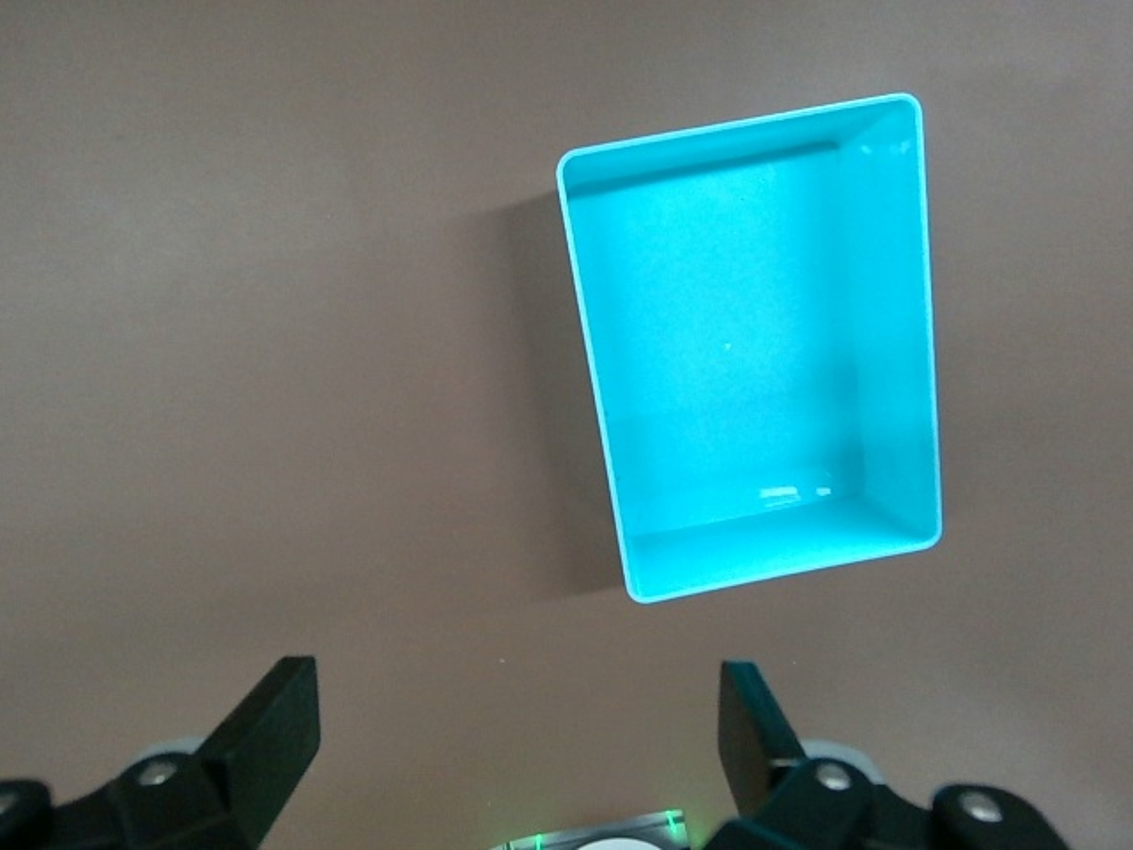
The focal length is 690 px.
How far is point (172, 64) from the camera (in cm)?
50.3
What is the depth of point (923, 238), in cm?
47.0
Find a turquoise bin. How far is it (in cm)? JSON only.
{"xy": [749, 255], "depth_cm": 55.3}
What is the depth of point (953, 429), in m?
0.591
